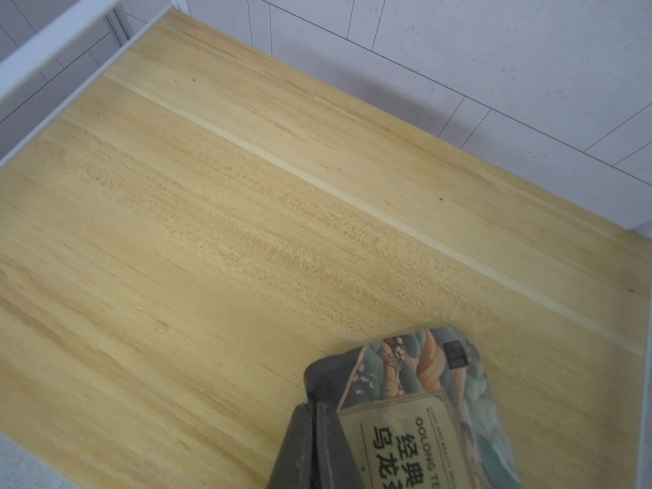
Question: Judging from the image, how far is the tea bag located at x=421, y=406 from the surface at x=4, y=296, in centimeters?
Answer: roughly 16.1 centimeters

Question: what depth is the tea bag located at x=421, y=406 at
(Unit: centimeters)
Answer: roughly 9.3 centimeters

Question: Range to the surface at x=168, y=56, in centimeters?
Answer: roughly 15.2 centimeters

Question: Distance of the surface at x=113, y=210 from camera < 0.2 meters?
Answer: yes

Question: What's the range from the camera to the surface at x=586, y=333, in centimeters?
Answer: roughly 12.3 centimeters

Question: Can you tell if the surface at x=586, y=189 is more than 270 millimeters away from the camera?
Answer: yes

